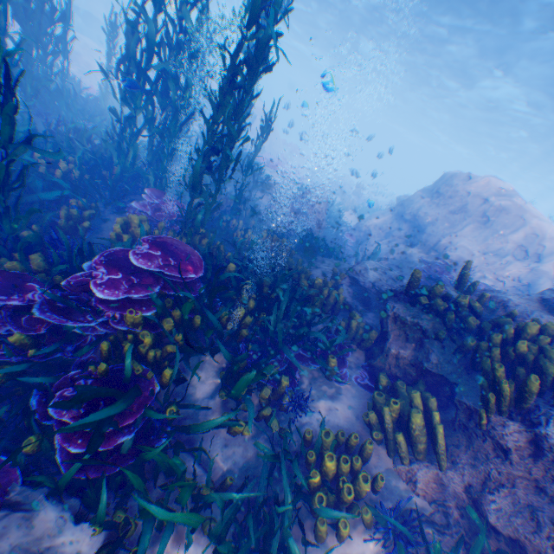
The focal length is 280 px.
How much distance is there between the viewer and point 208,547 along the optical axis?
105 inches

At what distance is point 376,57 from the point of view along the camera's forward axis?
93.3 ft

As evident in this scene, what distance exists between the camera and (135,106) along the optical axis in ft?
21.8

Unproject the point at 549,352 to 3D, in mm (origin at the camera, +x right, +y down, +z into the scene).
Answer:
(3434, 955, 3494)

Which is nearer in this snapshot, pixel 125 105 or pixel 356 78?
pixel 125 105

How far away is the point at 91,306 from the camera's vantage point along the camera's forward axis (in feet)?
12.8

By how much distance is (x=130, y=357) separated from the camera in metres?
3.28

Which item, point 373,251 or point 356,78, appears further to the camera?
point 356,78

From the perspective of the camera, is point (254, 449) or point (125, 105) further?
point (125, 105)

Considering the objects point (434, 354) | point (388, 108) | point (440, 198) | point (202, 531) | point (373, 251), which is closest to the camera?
point (202, 531)

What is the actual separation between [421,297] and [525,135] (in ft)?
117

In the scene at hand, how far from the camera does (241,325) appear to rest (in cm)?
473

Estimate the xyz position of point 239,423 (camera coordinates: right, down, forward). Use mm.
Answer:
(-474, 1849, 3490)

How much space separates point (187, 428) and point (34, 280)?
113 inches

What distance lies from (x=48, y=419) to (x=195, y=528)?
2.01m

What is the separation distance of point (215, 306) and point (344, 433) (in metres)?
2.79

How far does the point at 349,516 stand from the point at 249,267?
165 inches

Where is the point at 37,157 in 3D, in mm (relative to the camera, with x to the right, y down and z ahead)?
(-5384, -2677, 6230)

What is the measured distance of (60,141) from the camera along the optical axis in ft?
24.2

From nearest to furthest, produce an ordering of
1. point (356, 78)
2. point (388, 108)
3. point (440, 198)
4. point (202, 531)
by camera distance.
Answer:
1. point (202, 531)
2. point (440, 198)
3. point (356, 78)
4. point (388, 108)

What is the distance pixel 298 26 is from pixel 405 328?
39.9 meters

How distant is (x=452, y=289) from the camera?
17.1 feet

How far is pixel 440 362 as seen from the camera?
445 cm
